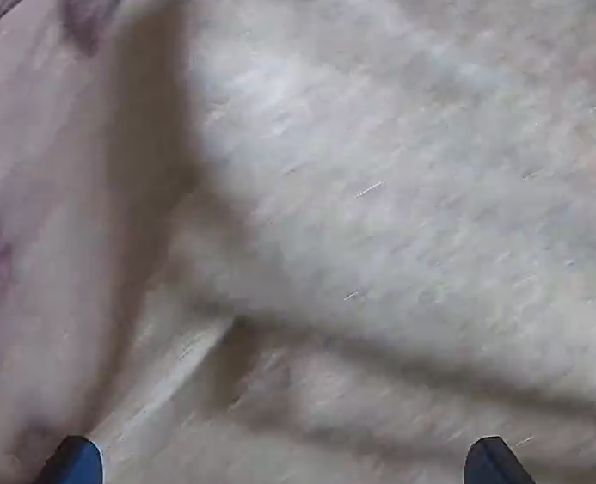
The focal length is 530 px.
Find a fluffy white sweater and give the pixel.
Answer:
(489, 194)

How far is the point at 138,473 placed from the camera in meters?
0.237

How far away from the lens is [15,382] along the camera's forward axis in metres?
0.309

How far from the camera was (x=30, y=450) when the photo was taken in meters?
0.289

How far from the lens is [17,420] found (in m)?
0.299
